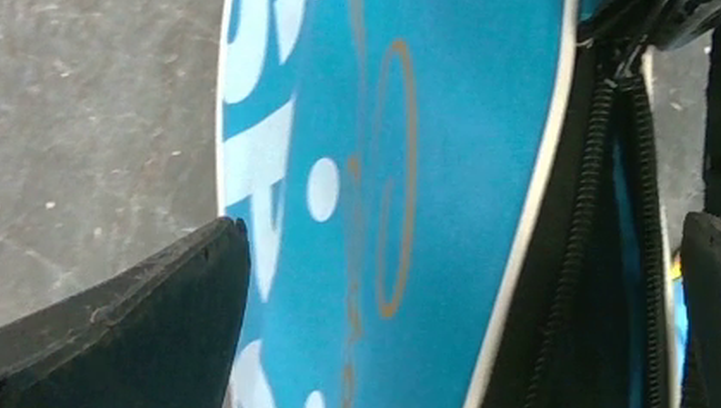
> distance camera the spot at pixel (114, 207)
Use a full sentence.
The spot at pixel (114, 207) sits 14.6 inches from the camera.
> need distance the spot at pixel (157, 312) to the spot at pixel (116, 90)
Use a full sentence.
Taking depth into account, the spot at pixel (157, 312) and the spot at pixel (116, 90) are 11.4 inches apart.
> Could you work out the distance between the spot at pixel (295, 49) and the spot at pixel (114, 207)? Use a full sentence.
The spot at pixel (295, 49) and the spot at pixel (114, 207) are 6.2 inches apart.
> Identify the one closer to the camera: the spot at pixel (529, 140) or the spot at pixel (116, 90). Use a full sentence.
The spot at pixel (529, 140) and the spot at pixel (116, 90) differ in depth, and the closer of them is the spot at pixel (529, 140).
> the depth at the spot at pixel (124, 238)? Use a full sentence.
The camera is separated from the spot at pixel (124, 238) by 14.4 inches.
> I'd like to know the distance between the spot at pixel (66, 128) and the spot at pixel (124, 238). Use a full sentence.
As the crow flies, the spot at pixel (66, 128) to the spot at pixel (124, 238) is 2.5 inches.
> Which is nearer to the camera, would you say: the spot at pixel (66, 128) or the spot at pixel (157, 312)? Use a full sentence.
Of the two, the spot at pixel (66, 128) and the spot at pixel (157, 312), the one nearest the camera is the spot at pixel (157, 312).
> At what distance from the camera does the spot at pixel (295, 49) appear? Use a full sentence.
From the lens, the spot at pixel (295, 49) is about 10.0 inches away.
